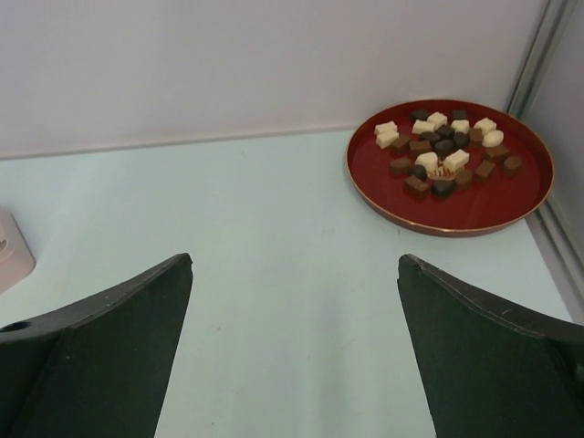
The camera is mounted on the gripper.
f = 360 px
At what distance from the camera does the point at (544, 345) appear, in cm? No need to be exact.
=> 6 cm.
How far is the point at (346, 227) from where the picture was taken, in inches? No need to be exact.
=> 20 in.
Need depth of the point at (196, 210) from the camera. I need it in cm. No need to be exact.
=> 57 cm.
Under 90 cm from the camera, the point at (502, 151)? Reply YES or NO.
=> YES.
